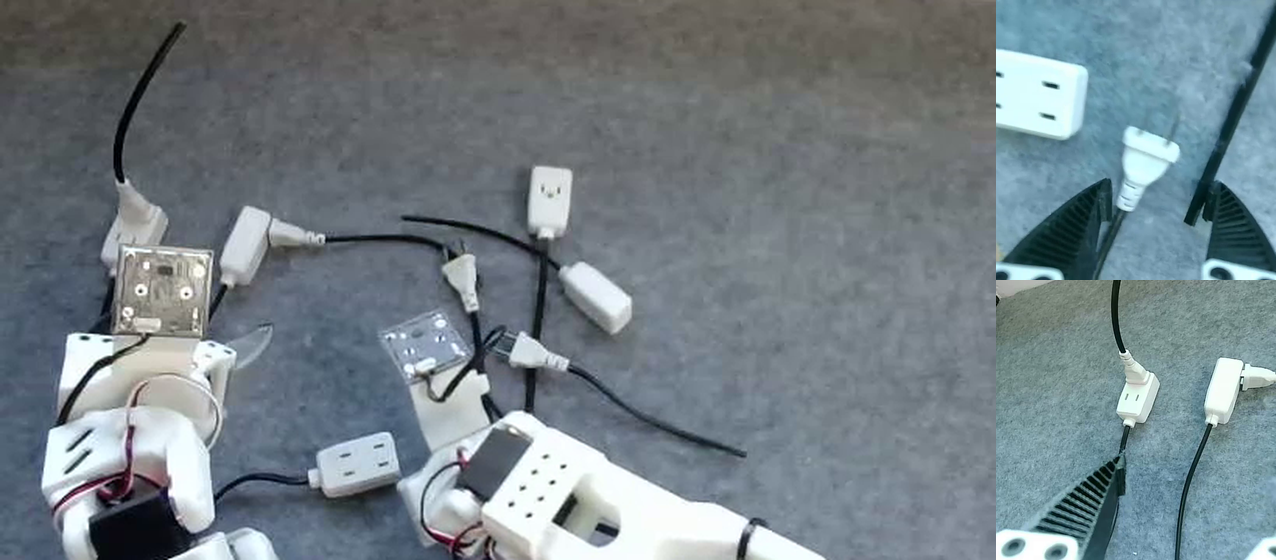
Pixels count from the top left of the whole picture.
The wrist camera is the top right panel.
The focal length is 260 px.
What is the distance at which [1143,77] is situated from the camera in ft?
0.368

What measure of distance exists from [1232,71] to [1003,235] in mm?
139

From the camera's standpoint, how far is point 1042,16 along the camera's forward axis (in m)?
0.110

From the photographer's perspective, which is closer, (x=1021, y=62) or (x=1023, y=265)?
(x=1023, y=265)

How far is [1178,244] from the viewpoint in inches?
5.19

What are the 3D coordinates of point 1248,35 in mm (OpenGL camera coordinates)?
(44, 41, -104)

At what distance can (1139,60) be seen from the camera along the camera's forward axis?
0.110 meters

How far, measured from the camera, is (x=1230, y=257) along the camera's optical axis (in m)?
0.081

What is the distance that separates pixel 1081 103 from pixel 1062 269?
0.202 feet

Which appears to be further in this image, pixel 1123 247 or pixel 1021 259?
pixel 1123 247

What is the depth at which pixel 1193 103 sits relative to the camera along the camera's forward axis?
113mm

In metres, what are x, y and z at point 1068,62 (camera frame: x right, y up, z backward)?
(-0.029, 0.034, -0.114)

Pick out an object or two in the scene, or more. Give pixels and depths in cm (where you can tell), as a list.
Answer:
- double outlet [1015, 93]: 10.0 cm
- black cord [1236, 111]

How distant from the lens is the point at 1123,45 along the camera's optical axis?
0.109 meters

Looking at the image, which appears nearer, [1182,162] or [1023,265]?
[1023,265]

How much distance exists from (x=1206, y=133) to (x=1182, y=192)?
3.0 centimetres

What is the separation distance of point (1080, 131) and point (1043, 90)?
28mm

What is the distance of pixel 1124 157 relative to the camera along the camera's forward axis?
4.54 inches
